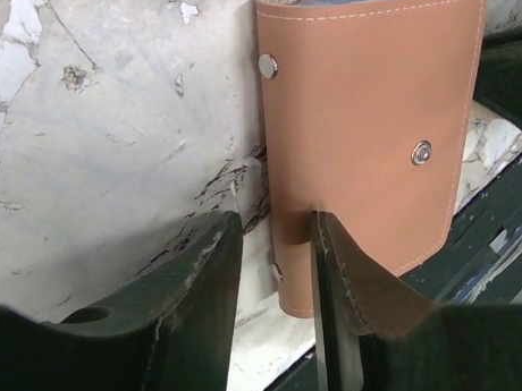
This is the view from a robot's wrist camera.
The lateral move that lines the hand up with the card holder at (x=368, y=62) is 1.0 in to the right.
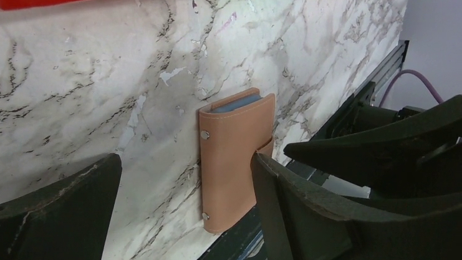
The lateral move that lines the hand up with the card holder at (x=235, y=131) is 1.3 in to the right.
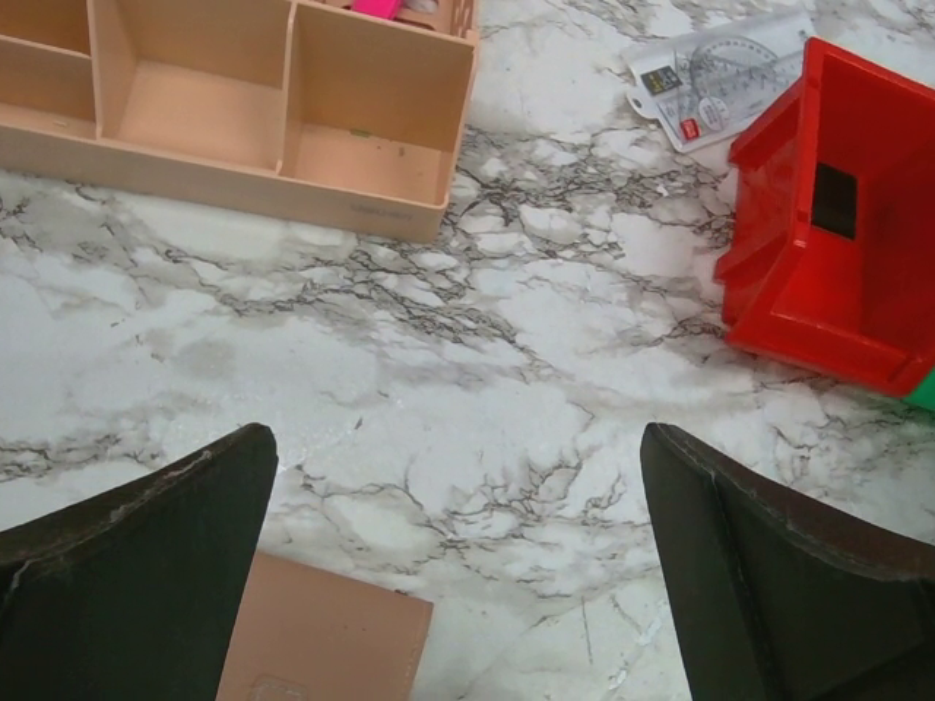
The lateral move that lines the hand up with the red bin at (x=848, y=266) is 9.8 in to the right.
